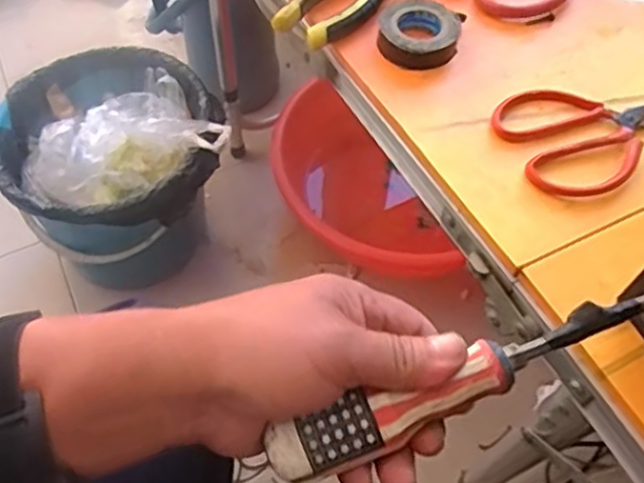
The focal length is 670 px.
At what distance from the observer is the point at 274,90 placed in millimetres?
1128

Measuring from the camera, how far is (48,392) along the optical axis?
0.926 ft

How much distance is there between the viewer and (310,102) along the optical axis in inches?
40.73

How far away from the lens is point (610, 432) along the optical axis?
373 mm

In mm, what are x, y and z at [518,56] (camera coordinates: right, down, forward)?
(134, -128, 465)

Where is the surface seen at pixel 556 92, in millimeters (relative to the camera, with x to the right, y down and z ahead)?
(150, -97, 442)

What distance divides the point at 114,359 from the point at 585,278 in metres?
0.249

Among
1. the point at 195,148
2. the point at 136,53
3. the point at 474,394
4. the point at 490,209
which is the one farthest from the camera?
the point at 136,53

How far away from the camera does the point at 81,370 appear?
0.287 metres

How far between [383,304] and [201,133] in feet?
1.680

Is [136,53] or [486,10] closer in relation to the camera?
[486,10]

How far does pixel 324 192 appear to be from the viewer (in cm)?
111.0

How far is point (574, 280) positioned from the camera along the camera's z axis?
37.9 cm

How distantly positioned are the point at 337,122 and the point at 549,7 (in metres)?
0.596

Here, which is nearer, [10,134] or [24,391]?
[24,391]

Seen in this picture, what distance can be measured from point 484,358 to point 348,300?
0.212 ft

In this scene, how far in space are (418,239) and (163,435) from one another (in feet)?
2.439

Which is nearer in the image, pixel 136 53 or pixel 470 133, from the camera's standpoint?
pixel 470 133

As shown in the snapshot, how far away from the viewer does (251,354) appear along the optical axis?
28.6cm

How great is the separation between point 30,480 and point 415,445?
0.555 feet

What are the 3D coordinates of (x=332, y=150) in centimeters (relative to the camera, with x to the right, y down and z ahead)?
(1.4, -15.0, 108.1)

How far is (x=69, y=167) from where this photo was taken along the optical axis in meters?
0.796

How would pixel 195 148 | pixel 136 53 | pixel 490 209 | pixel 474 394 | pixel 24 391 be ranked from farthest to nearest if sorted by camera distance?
pixel 136 53, pixel 195 148, pixel 490 209, pixel 474 394, pixel 24 391
